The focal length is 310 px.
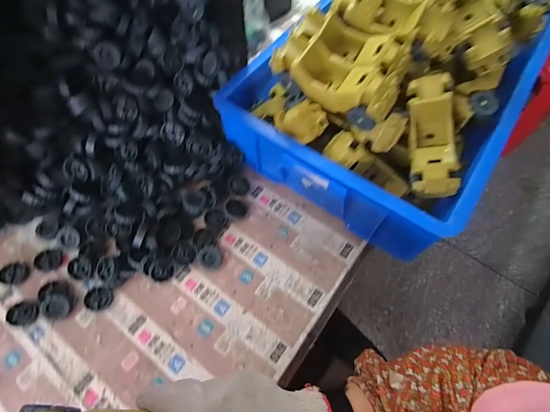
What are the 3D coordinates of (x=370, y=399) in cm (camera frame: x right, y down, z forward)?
(9.0, 18.2, 28.9)

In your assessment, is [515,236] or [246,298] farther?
[515,236]

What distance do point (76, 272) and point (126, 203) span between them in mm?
128

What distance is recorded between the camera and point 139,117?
51.1 centimetres

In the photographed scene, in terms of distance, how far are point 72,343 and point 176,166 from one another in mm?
304

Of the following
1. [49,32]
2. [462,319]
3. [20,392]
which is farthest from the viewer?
[462,319]

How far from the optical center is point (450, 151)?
0.390 m

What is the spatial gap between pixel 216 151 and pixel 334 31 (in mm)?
263

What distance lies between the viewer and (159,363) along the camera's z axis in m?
0.434

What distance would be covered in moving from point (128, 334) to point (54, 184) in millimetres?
271

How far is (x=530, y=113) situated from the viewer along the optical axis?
1221mm

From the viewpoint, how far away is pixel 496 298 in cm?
111.8

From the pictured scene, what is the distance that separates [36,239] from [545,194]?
1.655 m

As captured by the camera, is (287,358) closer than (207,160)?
Yes

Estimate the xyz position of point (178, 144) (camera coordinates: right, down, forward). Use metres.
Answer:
(-0.170, -0.109, 0.544)

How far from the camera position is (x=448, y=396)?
0.946 feet

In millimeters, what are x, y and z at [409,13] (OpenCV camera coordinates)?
(185, -265, 423)

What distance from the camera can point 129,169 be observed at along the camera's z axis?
0.511 meters

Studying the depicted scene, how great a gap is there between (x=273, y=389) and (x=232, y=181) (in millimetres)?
344

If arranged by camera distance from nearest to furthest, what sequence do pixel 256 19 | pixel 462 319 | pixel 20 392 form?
pixel 20 392, pixel 256 19, pixel 462 319

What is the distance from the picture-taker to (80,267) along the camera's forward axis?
1.575 ft

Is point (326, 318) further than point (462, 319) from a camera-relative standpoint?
No

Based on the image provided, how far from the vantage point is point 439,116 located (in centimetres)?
41.2
